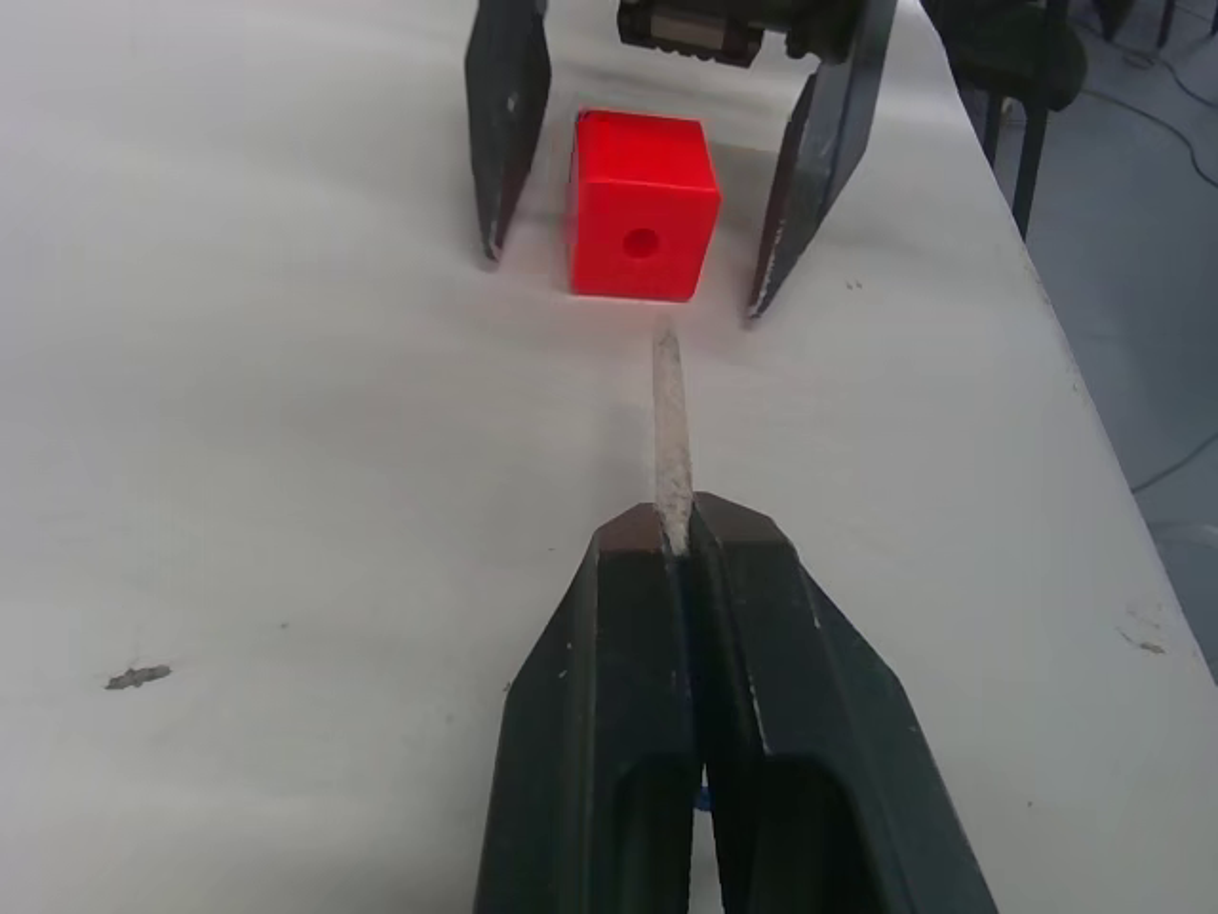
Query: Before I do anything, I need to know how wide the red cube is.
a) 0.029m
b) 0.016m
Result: a) 0.029m
